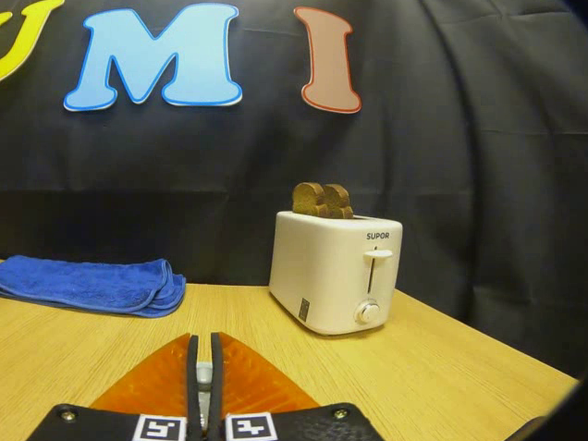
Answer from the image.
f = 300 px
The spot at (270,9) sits 51.9 cm from the camera.
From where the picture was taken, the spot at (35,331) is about 21.7 cm away.
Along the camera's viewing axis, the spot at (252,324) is 37.9 cm out.
